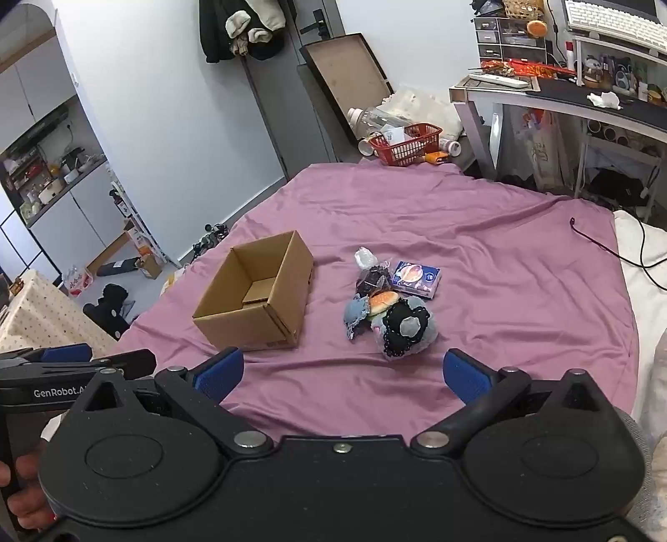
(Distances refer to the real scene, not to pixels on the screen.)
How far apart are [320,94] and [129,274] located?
176.1 cm

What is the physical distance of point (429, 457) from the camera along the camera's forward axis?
5.2 cm

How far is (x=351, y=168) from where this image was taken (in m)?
0.879

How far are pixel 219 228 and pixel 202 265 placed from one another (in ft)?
3.112

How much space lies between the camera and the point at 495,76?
575 mm

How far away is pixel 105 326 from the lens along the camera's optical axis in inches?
45.54

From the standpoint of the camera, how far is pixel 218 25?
108.0cm

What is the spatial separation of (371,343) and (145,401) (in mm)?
395

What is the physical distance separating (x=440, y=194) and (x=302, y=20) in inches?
46.01

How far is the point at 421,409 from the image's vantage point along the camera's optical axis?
14.18 inches

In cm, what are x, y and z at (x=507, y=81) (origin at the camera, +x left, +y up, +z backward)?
(-37.6, 43.9, -53.3)

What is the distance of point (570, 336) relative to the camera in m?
0.343

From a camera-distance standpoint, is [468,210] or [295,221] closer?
[468,210]

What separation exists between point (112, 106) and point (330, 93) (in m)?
1.102

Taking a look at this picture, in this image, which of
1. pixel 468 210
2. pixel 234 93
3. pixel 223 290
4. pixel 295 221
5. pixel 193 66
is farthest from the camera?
pixel 234 93

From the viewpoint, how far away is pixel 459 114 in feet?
2.166

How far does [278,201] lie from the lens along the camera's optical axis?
34.05 inches

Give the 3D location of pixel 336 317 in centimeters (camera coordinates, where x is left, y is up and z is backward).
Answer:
(0.9, -6.8, -50.3)

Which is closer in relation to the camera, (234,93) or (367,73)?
(367,73)

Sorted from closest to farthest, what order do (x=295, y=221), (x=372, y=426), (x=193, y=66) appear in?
(x=372, y=426)
(x=295, y=221)
(x=193, y=66)

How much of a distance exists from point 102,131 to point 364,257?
4.846ft

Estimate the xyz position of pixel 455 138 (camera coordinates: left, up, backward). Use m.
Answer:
(-0.386, 0.465, -0.938)

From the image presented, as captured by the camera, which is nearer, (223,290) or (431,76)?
(223,290)
